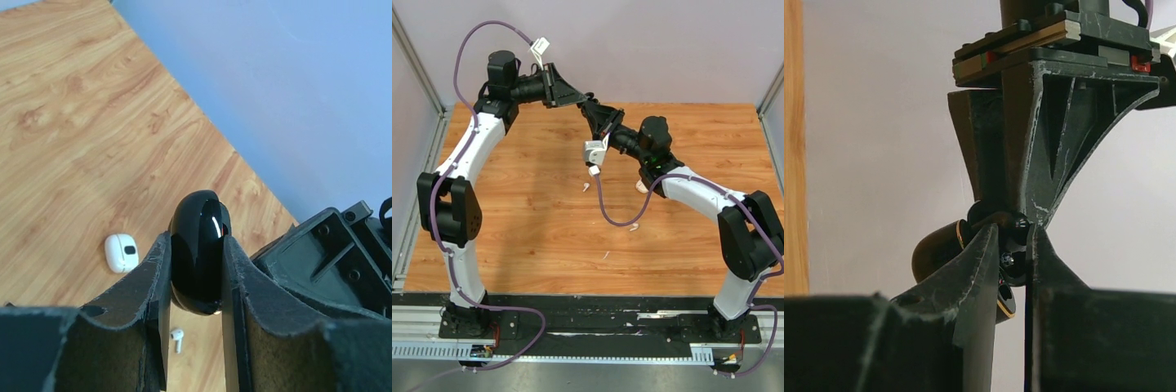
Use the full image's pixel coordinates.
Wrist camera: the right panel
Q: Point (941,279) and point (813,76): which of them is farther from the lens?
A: point (813,76)
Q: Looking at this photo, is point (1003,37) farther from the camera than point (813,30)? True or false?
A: false
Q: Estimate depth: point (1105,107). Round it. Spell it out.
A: seven inches
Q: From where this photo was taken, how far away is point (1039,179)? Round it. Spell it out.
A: six inches
